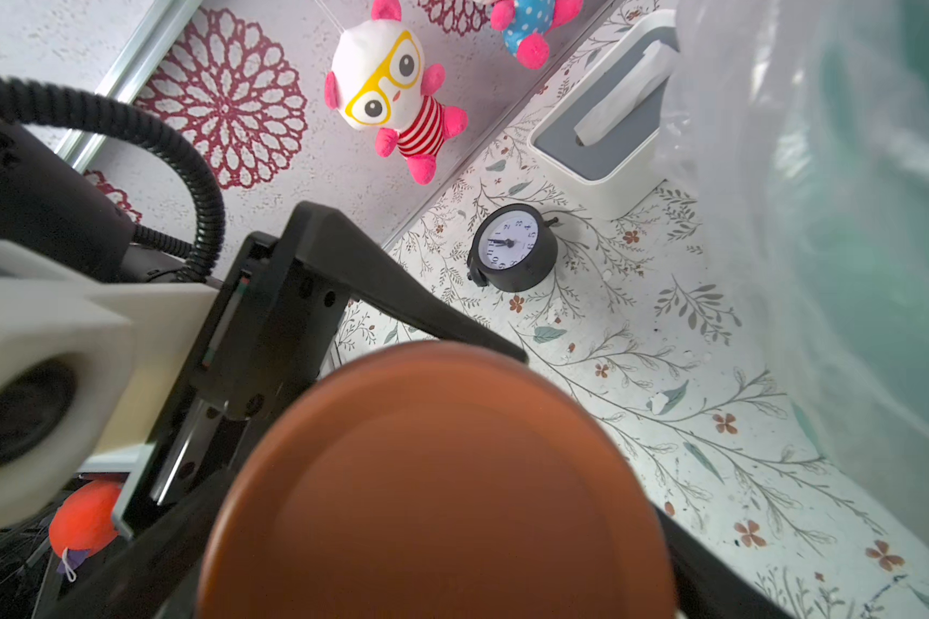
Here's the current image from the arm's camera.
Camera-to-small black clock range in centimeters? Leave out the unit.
38.5
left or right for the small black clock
right
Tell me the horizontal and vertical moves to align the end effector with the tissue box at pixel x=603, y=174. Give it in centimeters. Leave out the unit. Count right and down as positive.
[17.2, -2.5]
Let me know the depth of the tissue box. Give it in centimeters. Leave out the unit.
34.1
